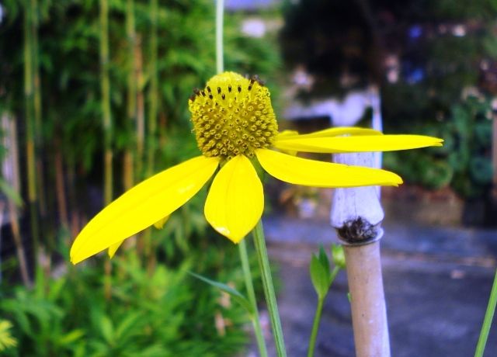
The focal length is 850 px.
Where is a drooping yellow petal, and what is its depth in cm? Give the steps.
Pixel: (356, 143)
Edge pixels: (274, 144), (442, 140)
Apparent size = √((442 - 274)² + (144 - 140)²) = 168 px
Real size ≈ 4.5 cm
Distance from the camera = focal length · real size / apparent size = 850 · 4.5 / 168 = 22.8 cm
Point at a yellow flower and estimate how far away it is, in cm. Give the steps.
Pixel: (235, 156)
Edge pixels: (77, 237), (440, 140)
Apparent size = √((440 - 77)² + (237 - 140)²) = 376 px
Real size ≈ 10.3 cm
Distance from the camera = focal length · real size / apparent size = 850 · 10.3 / 376 = 23.3 cm
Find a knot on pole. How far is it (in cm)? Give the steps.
Pixel: (359, 232)
Edge pixels: (337, 231), (382, 231)
Apparent size = 382 - 337 = 45 px
Real size ≈ 1.3 cm
Distance from the camera = focal length · real size / apparent size = 850 · 1.3 / 45 = 24.6 cm
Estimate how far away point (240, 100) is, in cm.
27.0
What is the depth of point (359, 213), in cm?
24.6
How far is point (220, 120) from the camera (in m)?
0.269
